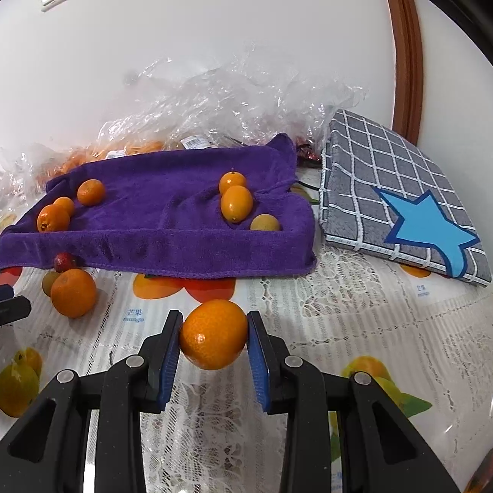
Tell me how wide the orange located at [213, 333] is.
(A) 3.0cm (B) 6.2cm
(A) 3.0cm

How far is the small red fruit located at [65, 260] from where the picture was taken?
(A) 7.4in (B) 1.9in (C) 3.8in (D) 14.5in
(A) 7.4in

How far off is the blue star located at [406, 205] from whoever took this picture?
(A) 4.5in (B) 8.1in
(B) 8.1in

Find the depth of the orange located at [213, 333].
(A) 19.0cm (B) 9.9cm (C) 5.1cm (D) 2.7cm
(B) 9.9cm

